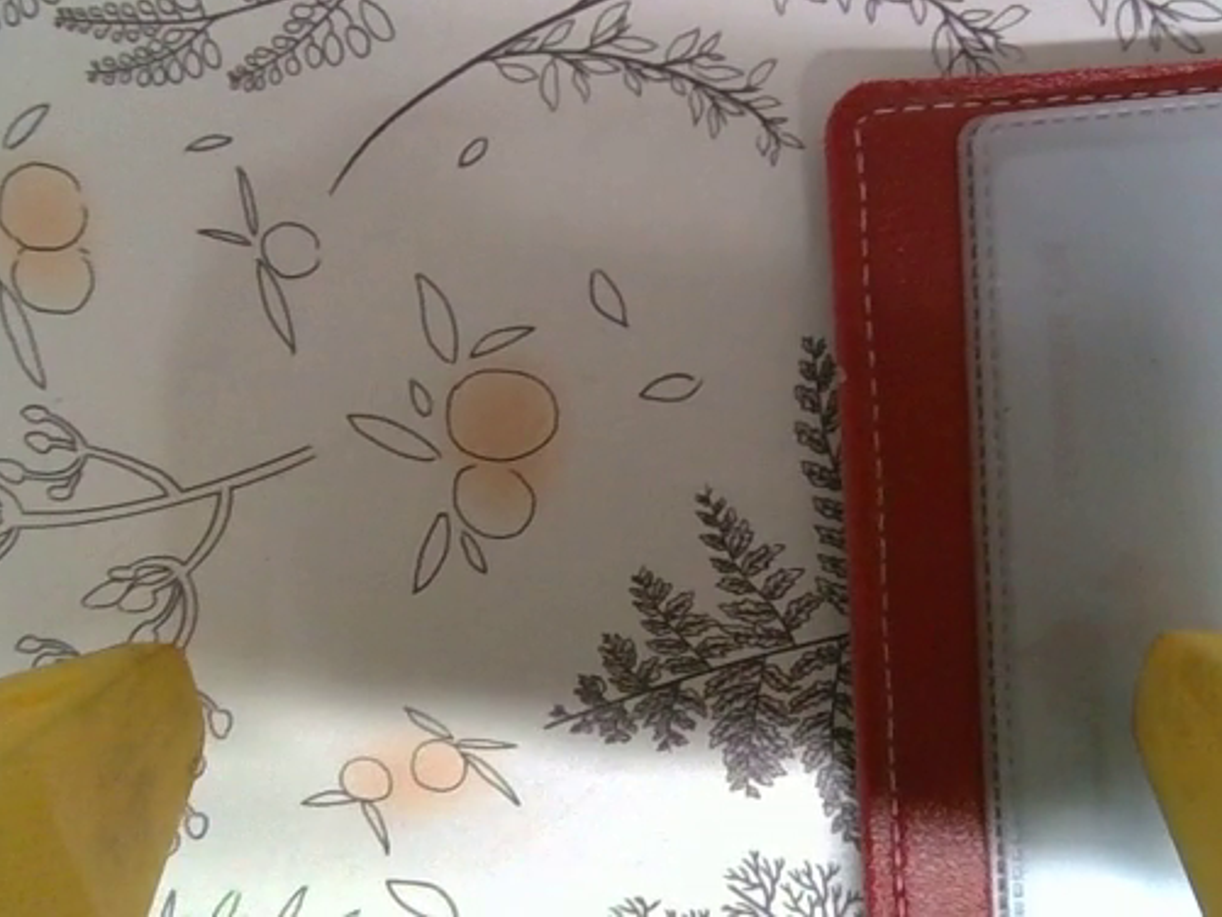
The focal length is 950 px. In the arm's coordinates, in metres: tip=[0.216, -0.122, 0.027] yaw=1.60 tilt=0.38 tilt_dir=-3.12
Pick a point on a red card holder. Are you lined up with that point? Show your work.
Red card holder: pixel (893, 137)
Going straight down, the gripper lands at: (666, 617)
Offset right in the picture ≈ 0.025 m
Offset up in the picture ≈ 0.053 m
Picture right, in the arm's axes = (cos(yaw), sin(yaw)) = (cos(1.60), sin(1.60)) = (-0.029, 1.000)
Picture up, in the arm's axes = (-sin(yaw), cos(yaw)) = (-1.000, -0.029)
Move = offset right · picture right + offset up · picture up = 0.025 · (-0.029, 1.000) + 0.053 · (-1.000, -0.029) = (-0.054, 0.023) m
Goal = tip + move = (0.216, -0.122) + (-0.054, 0.023) = (0.162, -0.099) m
Distance to move = √((-0.054)² + 0.023²) = 0.059 m
Lined up (within 0.02 m)? 0.059 ≥ 0.02, so no
